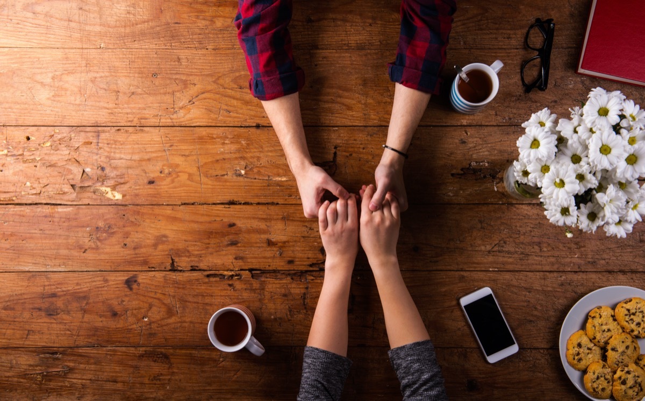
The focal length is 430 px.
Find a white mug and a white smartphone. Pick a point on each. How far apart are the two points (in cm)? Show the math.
White mug: at (234, 331), depth: about 77.1 cm
White smartphone: at (489, 325), depth: about 79.0 cm
Offset in the image plane: about 46.0 cm
Depth offset = 79.0 - 77.1 = 1.9 cm
Straight-line distance = sqrt(offset in the image plane^2 + depth offset^2) = sqrt(46.0^2 + 1.9^2) = 46.0 cm
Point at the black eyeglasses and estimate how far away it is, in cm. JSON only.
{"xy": [542, 57], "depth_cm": 82.8}
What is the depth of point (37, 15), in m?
0.87
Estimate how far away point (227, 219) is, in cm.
82.6
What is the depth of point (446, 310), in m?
0.80
